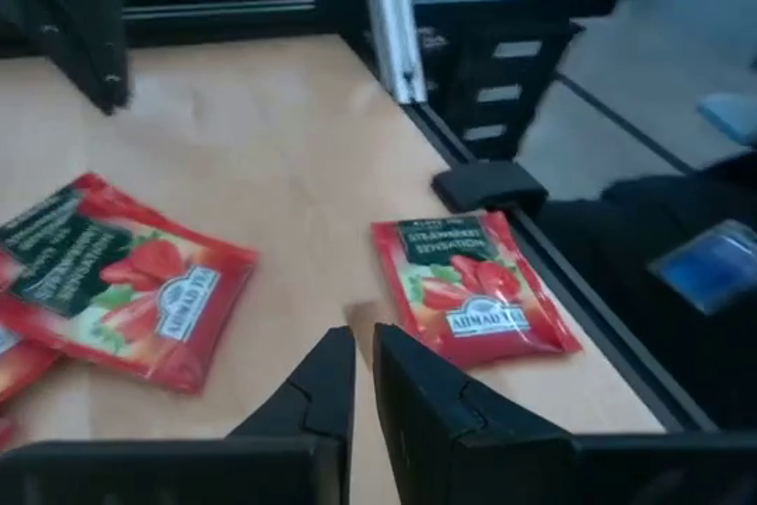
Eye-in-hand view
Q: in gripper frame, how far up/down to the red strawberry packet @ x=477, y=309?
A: 0.024 m down
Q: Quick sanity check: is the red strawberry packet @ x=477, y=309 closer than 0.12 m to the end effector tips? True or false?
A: True
